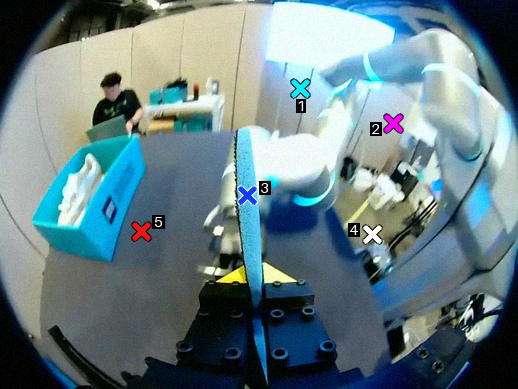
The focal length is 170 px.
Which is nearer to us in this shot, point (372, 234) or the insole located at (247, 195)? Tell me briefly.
The insole located at (247, 195) is closest.
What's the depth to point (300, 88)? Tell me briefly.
Point (300, 88) sits about 5.2 feet away.
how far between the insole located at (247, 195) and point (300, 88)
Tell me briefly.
It's about 6.6 feet.
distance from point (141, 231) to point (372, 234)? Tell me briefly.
That's roughly 6.3 feet.
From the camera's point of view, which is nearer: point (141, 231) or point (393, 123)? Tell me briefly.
The closer one is point (141, 231).
